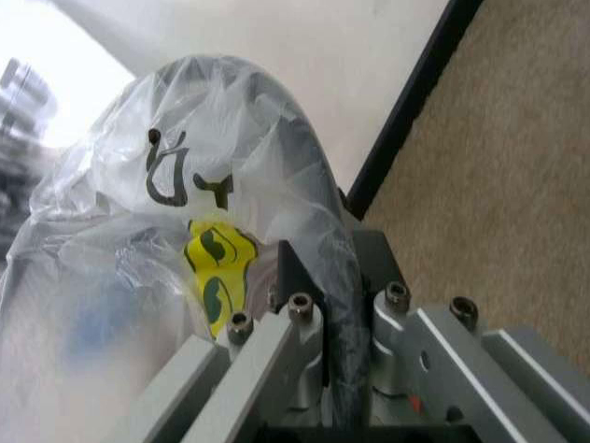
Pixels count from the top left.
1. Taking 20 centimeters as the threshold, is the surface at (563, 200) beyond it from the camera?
yes
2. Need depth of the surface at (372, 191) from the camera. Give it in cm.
About 49.8 centimeters.
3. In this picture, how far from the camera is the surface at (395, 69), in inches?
I'd say 17.1 inches.
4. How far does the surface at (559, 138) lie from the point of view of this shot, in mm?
Maybe 342 millimeters.
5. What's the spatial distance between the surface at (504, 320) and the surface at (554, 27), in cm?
approx 26.8 centimeters
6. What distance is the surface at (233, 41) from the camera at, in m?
Looks like 0.332 meters.
